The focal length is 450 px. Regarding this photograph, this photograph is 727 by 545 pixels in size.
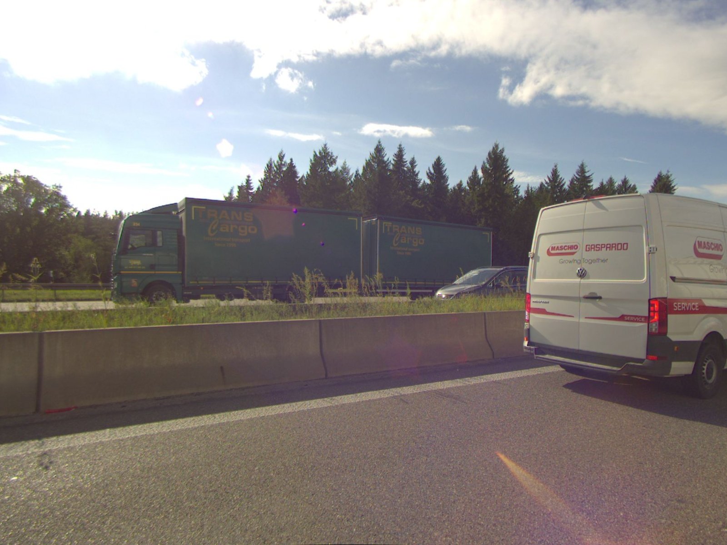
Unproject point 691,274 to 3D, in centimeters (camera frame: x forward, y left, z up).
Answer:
(575, -413, -3)

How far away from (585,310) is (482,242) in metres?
20.3

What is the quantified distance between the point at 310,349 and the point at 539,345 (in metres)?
3.16

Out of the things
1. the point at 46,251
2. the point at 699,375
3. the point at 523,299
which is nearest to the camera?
the point at 523,299

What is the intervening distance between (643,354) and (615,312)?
55 centimetres

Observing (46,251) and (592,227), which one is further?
(46,251)

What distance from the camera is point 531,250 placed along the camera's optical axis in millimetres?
5964

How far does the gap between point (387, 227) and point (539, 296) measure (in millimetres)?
16292

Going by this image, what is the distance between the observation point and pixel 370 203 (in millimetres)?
74933

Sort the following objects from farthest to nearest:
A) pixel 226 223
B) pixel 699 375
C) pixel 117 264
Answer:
pixel 117 264
pixel 226 223
pixel 699 375

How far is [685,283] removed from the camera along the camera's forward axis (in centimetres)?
560

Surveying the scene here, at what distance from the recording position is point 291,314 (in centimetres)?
732

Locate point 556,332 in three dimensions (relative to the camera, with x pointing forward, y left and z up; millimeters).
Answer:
(5602, -2389, -712)

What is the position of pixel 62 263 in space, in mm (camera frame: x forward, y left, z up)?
(62398, 42735, 1290)

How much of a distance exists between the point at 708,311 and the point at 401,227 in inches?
650

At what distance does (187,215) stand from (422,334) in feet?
44.7

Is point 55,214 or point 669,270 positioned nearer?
point 669,270

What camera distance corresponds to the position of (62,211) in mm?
55021

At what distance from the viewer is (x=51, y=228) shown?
5842 cm

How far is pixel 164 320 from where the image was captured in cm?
619

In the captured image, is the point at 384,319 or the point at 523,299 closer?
the point at 523,299

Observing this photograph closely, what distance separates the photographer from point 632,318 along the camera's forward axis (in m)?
5.16

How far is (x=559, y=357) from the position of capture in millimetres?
5626
